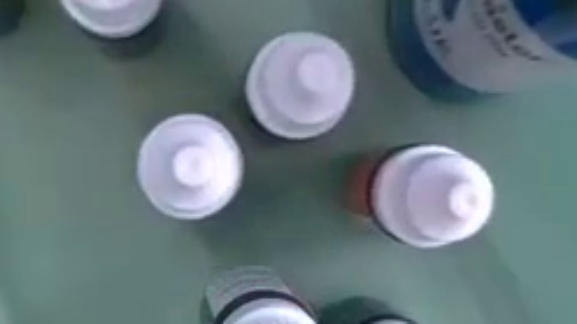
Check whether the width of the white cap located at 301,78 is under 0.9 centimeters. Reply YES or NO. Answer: NO
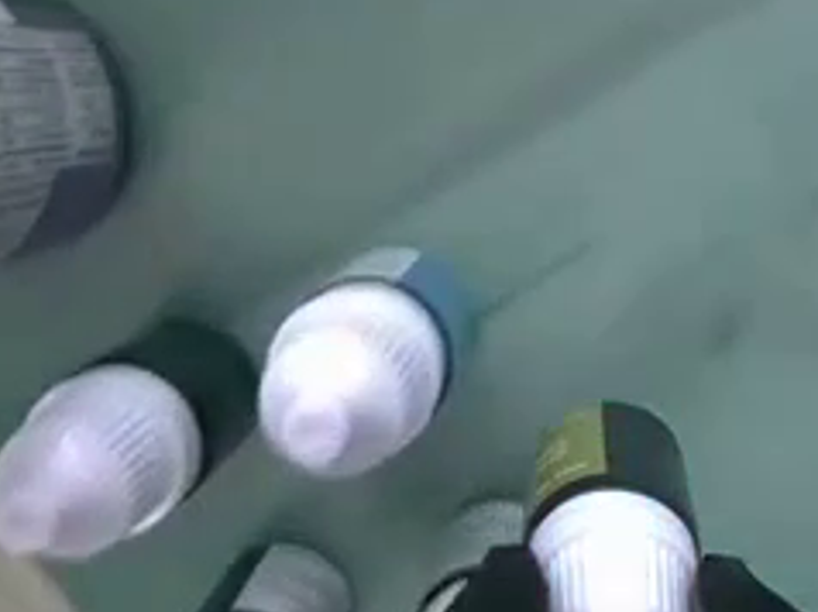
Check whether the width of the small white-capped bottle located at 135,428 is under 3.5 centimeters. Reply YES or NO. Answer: YES
